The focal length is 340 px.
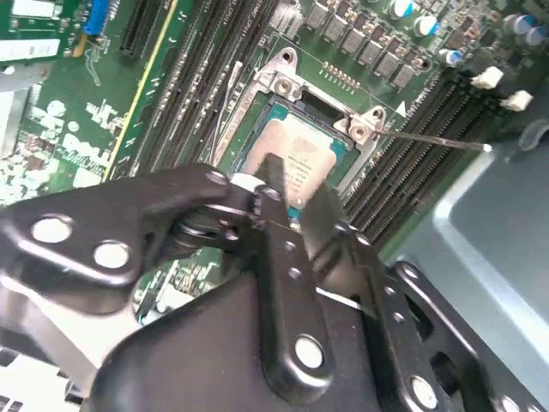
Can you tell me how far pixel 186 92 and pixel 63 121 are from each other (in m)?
0.072

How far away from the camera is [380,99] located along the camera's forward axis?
18.0 centimetres

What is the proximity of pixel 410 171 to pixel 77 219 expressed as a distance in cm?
18.0

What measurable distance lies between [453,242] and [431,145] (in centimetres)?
5.5

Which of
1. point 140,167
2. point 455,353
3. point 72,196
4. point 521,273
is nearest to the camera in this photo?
point 72,196

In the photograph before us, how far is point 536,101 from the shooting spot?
0.175 m

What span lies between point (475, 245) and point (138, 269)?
16.9 centimetres

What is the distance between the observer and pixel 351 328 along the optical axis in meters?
0.082

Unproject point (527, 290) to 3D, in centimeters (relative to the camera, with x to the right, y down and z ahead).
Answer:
(10.5, 3.6, 13.9)

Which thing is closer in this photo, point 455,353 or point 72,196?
point 72,196

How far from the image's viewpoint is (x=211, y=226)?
10.1 centimetres

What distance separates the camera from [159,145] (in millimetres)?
187

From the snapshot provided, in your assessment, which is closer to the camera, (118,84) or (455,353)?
(455,353)

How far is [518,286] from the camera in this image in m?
0.143

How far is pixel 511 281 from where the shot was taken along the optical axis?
14.7 cm

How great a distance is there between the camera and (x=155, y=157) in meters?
0.191

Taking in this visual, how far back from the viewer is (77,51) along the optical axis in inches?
6.30

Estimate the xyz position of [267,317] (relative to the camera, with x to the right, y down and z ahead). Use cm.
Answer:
(-0.1, 2.3, 6.8)

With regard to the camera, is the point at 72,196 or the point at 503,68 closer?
the point at 72,196

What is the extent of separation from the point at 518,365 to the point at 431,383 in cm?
8.6

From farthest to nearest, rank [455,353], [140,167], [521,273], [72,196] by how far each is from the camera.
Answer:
[140,167], [521,273], [455,353], [72,196]

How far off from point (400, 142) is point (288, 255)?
134 mm

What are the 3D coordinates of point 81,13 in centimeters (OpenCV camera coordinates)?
(-8.4, -8.3, 14.6)
